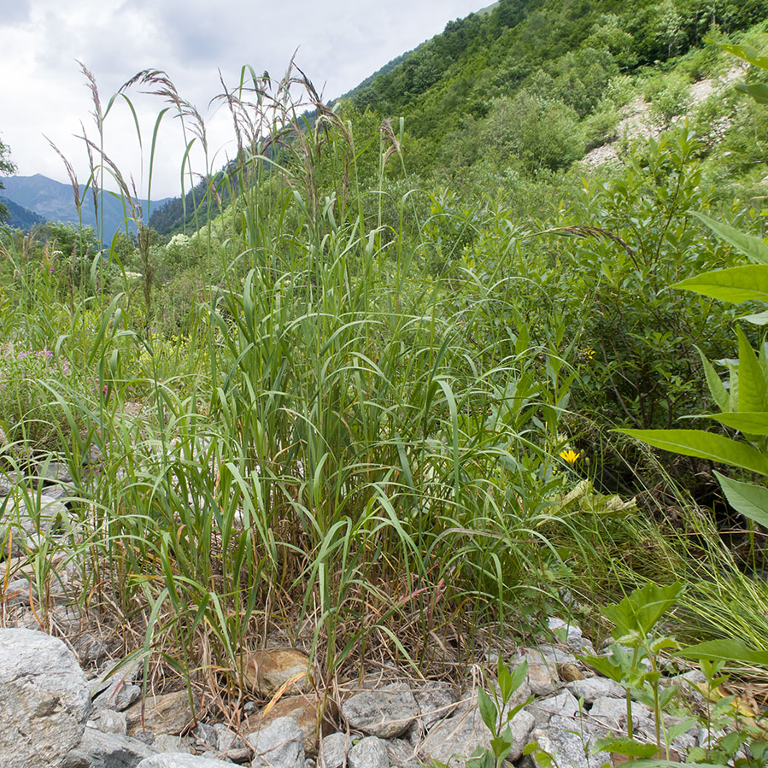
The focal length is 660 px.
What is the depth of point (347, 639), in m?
1.245
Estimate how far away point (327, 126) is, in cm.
134.9
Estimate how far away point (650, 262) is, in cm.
184.0
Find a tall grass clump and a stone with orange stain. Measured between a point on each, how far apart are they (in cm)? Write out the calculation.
Tall grass clump: pixel (316, 423), depth ≈ 123.3 cm
Stone with orange stain: pixel (297, 713), depth ≈ 115.4 cm
Offset in the image plane ≈ 50.7 cm
Depth offset = 123.3 - 115.4 = 7.9 cm
Total distance = √(offset in the image plane² + depth offset²) = √(50.7² + 7.9²) = 51.3 cm
